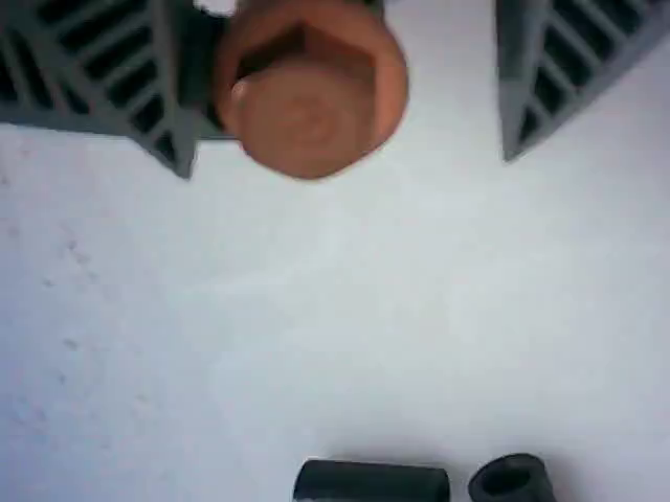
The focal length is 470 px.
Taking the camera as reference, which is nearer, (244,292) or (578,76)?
(578,76)

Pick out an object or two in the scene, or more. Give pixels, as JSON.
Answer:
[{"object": "copper bolt", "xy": [309, 88]}]

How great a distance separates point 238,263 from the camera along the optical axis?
0.19 m

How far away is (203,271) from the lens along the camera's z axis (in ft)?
0.60

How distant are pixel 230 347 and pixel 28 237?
8.0 cm

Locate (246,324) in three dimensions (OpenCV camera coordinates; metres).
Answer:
(-0.029, 0.030, 0.180)

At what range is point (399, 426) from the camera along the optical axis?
18.6 centimetres

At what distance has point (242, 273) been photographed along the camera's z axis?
0.19 m

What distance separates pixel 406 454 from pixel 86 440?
0.11m

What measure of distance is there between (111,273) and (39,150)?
0.06 m

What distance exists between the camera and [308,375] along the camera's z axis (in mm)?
181

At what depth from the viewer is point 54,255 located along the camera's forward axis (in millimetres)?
168

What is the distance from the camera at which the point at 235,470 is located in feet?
0.53

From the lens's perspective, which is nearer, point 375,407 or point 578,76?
point 578,76

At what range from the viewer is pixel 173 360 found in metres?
0.17

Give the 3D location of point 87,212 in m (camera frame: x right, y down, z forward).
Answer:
(-0.087, -0.012, 0.176)

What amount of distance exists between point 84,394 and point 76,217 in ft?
0.21
